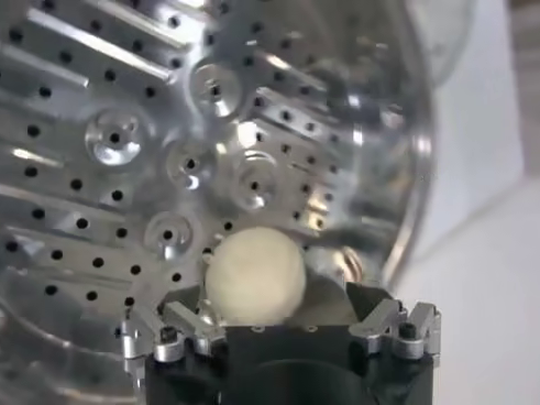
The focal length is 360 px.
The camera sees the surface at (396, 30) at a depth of 231mm.
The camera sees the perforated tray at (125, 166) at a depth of 227mm.
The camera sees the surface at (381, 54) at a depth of 250mm.
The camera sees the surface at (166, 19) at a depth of 224mm.
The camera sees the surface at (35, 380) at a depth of 181mm.
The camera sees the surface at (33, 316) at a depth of 213mm.
